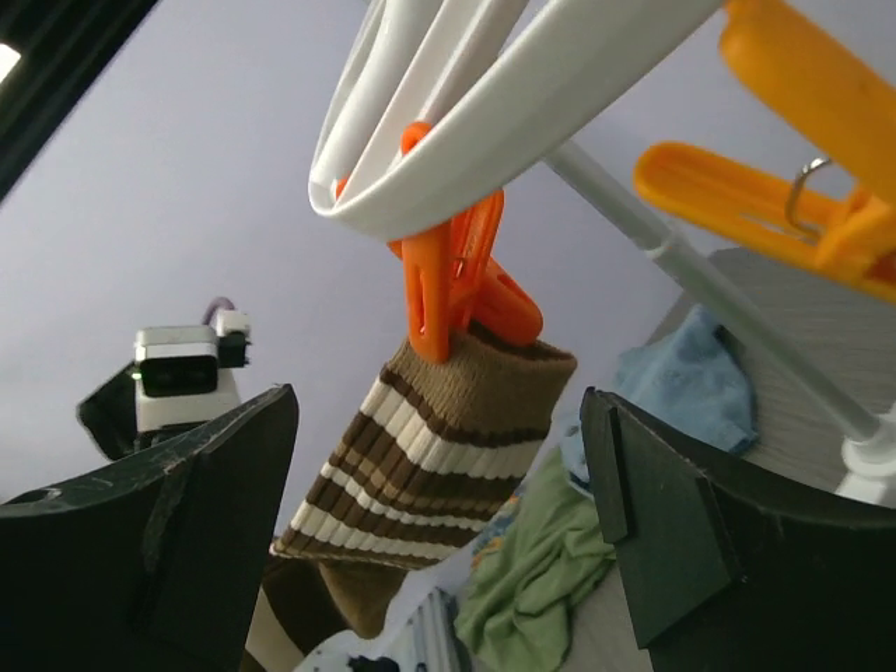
> Is 0.063 meters more than the distance from the fingertips to the sock at (443, 440)?
Options: No | Yes
Yes
